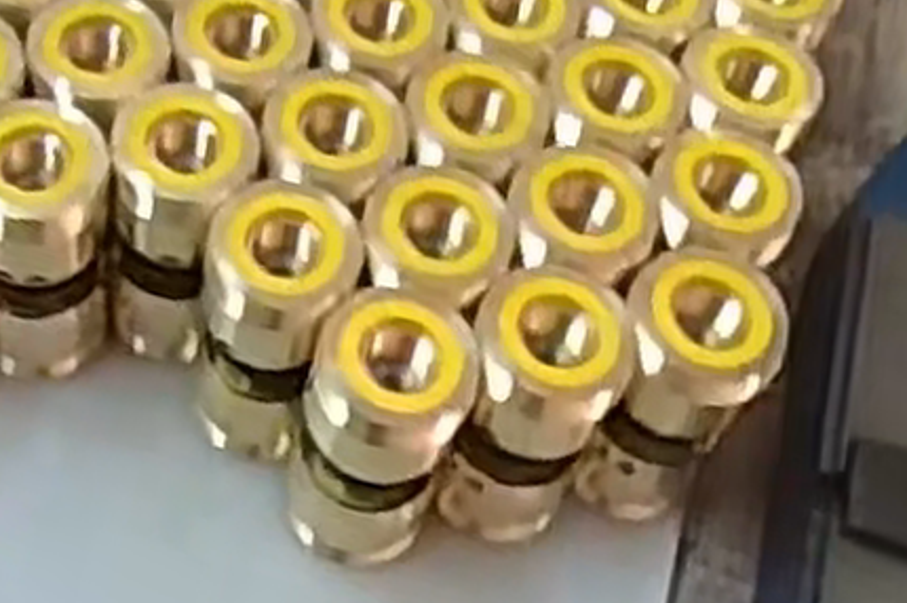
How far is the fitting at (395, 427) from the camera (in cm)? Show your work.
Edges: (422, 298), (334, 561)
True size ≈ 7.6 cm
Size in pixels = √((422 - 334)² + (561 - 298)²) = 277 px
Focal length ≈ 1640 px
Depth = focal length × true size / size in pixels = 1640 × 7.6 / 277 = 45.0 cm
